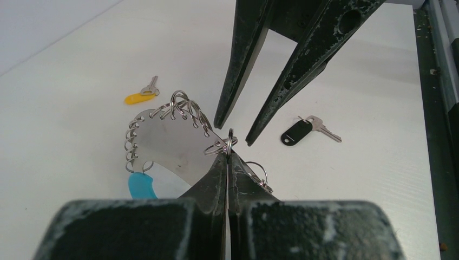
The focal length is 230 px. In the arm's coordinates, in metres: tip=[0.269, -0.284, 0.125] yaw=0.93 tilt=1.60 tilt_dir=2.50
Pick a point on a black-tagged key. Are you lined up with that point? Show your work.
Black-tagged key: pixel (297, 132)
Going straight down, the gripper lands at: (228, 159)
Offset right in the picture ≈ 0.079 m
Offset up in the picture ≈ 0.112 m
Picture right, in the arm's axes = (cos(yaw), sin(yaw)) = (cos(0.93), sin(0.93)) = (0.598, 0.802)
Picture up, in the arm's axes = (-sin(yaw), cos(yaw)) = (-0.802, 0.598)
Move = offset right × picture right + offset up × picture up = 0.079 × (0.598, 0.802) + 0.112 × (-0.802, 0.598) = (-0.043, 0.130) m
Target = tip + move = (0.269, -0.284) + (-0.043, 0.130) = (0.226, -0.154) m
Distance to move = √((-0.043)² + 0.130²) = 0.137 m
Lined up (within 0.02 m)? 0.137 ≥ 0.02, so no
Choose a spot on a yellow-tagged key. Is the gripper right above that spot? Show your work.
Yellow-tagged key: pixel (149, 92)
Going straight down, the gripper lands at: (228, 159)
Offset right in the picture ≈ -0.137 m
Offset up in the picture ≈ 0.205 m
Picture right, in the arm's axes = (cos(yaw), sin(yaw)) = (cos(0.93), sin(0.93)) = (0.598, 0.802)
Picture up, in the arm's axes = (-sin(yaw), cos(yaw)) = (-0.802, 0.598)
Move = offset right × picture right + offset up × picture up = -0.137 × (0.598, 0.802) + 0.205 × (-0.802, 0.598) = (-0.246, 0.013) m
Target = tip + move = (0.269, -0.284) + (-0.246, 0.013) = (0.023, -0.271) m
Distance to move = √((-0.246)² + 0.013²) = 0.246 m
Lined up (within 0.02 m)? 0.246 ≥ 0.02, so no
